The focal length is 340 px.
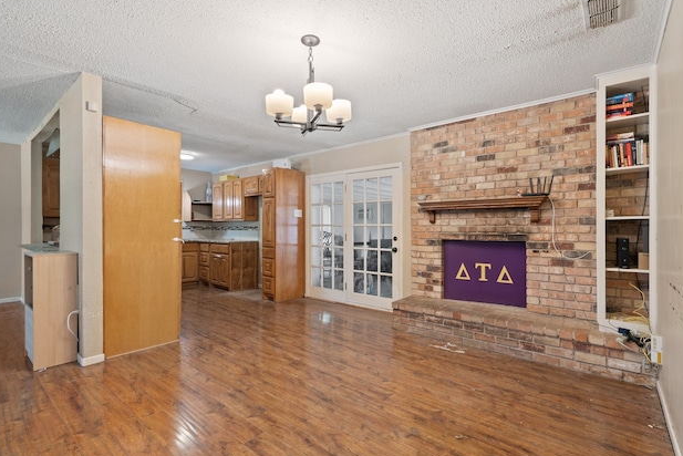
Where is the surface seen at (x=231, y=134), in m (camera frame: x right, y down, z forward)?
(-1.50, -1.28, 4.69)

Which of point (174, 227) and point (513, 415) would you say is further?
point (174, 227)

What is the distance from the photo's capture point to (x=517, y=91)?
318cm

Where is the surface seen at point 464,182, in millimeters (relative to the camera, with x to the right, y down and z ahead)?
(1398, -523, 3909)

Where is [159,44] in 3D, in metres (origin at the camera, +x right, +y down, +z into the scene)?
(-1.25, -1.26, 2.37)

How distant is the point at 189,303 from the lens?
204 inches

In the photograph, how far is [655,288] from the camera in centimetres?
250

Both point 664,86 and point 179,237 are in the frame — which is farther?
point 179,237

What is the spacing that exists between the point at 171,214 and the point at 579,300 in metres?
3.98

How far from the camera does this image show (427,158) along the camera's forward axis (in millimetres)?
4211

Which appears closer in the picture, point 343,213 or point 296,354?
point 296,354

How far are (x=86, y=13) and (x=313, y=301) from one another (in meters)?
4.29

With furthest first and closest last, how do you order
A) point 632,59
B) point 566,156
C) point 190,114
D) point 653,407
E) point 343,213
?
point 343,213, point 190,114, point 566,156, point 632,59, point 653,407

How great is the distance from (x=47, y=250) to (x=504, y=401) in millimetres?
4008

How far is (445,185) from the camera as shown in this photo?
13.3 ft

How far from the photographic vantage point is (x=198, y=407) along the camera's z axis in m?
2.21

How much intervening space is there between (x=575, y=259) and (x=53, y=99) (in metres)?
5.25

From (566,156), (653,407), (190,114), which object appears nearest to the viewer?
(653,407)

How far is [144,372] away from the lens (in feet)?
8.94

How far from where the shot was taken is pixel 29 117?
3954 mm

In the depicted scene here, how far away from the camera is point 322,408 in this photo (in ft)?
7.22

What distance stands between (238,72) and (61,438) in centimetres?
268

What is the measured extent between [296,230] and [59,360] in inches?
134
